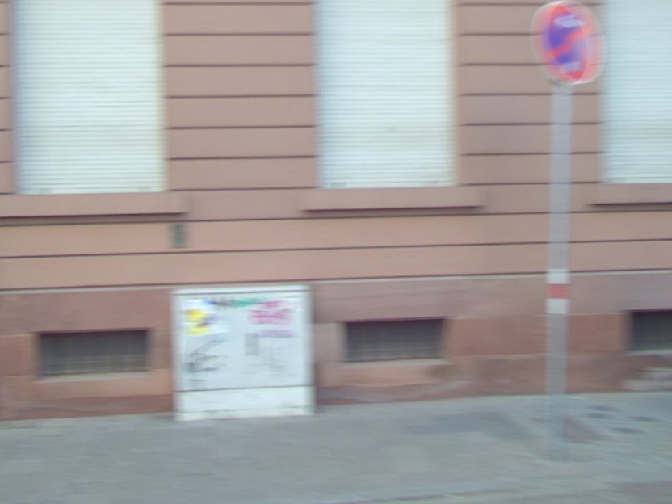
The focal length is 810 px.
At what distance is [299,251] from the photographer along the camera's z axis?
282 inches

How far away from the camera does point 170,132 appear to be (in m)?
6.99

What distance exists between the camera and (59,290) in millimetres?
6867

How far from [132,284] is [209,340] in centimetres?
88

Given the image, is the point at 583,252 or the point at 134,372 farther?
the point at 583,252

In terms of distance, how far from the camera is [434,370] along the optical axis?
725cm

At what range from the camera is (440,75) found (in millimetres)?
7525

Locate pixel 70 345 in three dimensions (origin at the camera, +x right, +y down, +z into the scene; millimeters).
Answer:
(-2290, 780, 6876)

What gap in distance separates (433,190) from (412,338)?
1340 millimetres

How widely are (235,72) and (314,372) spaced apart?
265 centimetres

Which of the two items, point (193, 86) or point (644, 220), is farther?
point (644, 220)

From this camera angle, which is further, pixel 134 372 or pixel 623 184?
pixel 623 184

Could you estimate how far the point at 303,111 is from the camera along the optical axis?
713cm

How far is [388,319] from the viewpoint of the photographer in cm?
721

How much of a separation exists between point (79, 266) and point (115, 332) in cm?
65

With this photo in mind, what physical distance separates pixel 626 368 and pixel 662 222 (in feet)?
4.45

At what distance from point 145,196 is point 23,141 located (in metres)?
1.23

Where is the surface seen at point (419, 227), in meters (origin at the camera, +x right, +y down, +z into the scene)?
(0.75, -0.21, 7.31)

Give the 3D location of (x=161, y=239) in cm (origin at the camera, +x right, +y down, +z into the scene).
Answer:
(-152, -11, 697)

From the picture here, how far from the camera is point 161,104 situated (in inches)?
276

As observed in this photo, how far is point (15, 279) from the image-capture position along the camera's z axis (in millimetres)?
6817
